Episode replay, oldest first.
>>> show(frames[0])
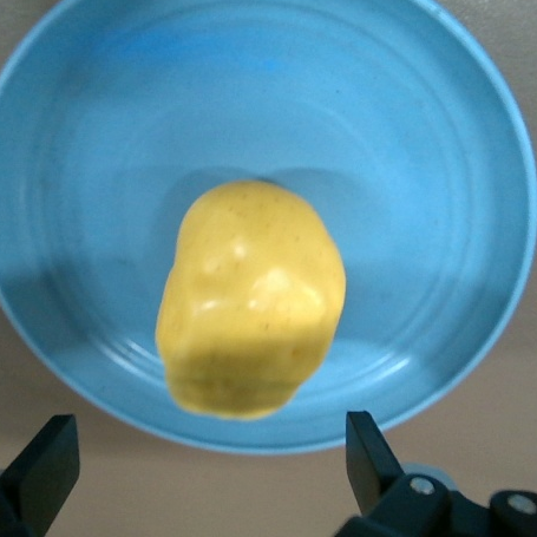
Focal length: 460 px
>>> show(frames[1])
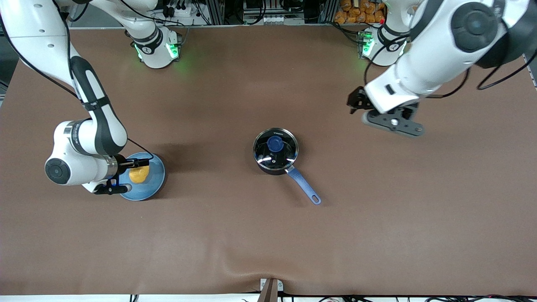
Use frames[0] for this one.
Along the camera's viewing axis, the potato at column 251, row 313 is 14.6 cm out.
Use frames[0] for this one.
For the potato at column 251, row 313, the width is 6.2 cm.
